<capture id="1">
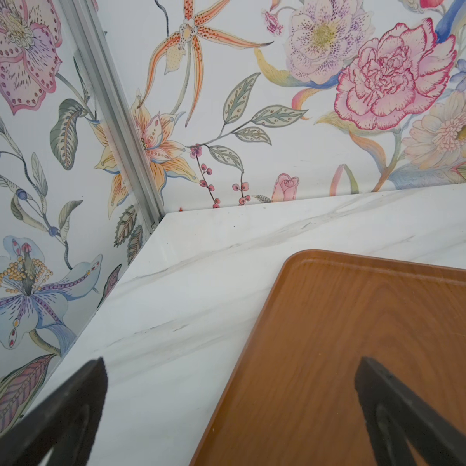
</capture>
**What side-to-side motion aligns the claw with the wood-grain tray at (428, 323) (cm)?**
right: 17.5cm

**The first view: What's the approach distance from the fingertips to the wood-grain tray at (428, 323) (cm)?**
around 10.8cm

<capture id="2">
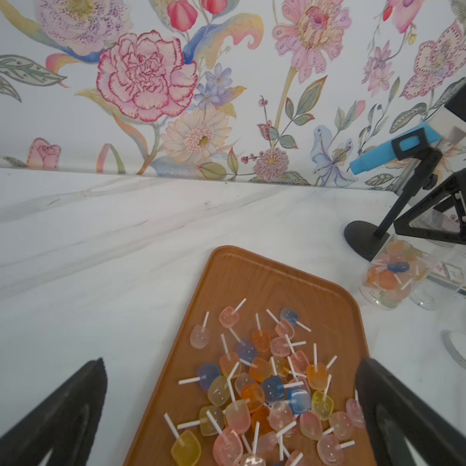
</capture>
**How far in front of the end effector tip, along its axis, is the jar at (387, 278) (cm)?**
around 21.3cm

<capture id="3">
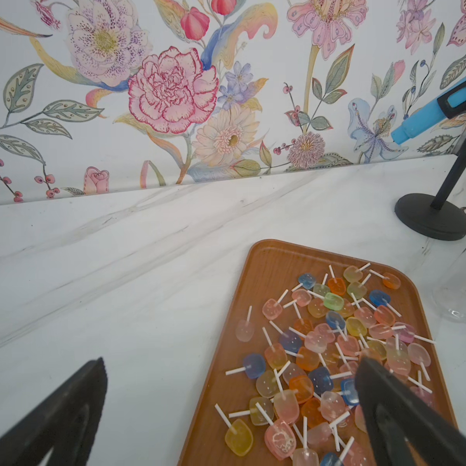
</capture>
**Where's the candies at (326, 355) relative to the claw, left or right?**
right

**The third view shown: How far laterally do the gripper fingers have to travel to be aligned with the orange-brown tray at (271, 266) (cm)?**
right: 5.5cm

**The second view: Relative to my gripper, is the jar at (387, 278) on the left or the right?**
right

